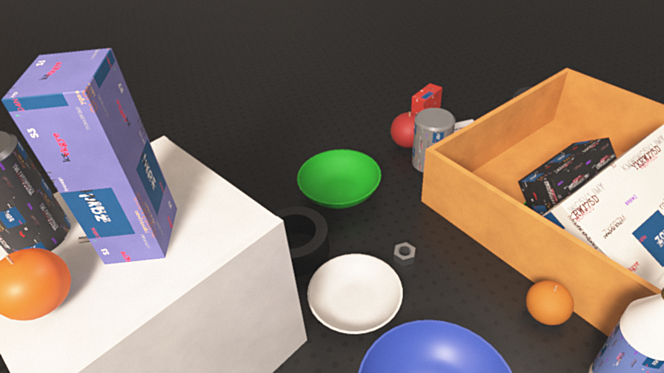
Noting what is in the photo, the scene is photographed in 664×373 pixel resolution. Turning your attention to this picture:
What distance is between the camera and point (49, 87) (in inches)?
13.87

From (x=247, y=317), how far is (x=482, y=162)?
57.8cm

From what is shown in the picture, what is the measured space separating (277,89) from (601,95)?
28.60 inches

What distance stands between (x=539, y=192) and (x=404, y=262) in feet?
0.78

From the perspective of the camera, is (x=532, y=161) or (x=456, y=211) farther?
(x=532, y=161)

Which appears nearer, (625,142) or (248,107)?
(625,142)

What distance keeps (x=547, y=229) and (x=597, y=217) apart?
0.244 feet

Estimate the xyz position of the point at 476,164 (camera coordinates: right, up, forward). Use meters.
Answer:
(0.280, 0.042, 0.902)

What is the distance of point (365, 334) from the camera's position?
66.8 cm

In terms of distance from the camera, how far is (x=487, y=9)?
148.1cm

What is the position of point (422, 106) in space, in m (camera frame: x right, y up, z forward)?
(0.187, 0.167, 0.968)

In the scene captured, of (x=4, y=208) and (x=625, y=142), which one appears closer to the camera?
(x=4, y=208)

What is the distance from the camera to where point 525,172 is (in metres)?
0.90

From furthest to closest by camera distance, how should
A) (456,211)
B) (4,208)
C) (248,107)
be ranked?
1. (248,107)
2. (456,211)
3. (4,208)

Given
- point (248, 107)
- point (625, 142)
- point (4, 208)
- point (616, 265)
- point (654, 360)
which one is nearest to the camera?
point (4, 208)

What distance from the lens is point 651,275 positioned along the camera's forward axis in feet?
2.04

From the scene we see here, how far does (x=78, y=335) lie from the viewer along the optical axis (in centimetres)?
41.5

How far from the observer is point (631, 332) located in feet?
1.64

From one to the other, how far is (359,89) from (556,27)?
0.65 metres

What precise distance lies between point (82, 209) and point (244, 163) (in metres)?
0.56

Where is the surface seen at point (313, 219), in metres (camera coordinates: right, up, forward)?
(-0.030, -0.055, 0.778)

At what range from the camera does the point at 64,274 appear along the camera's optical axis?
424 millimetres

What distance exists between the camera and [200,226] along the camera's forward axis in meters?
0.51
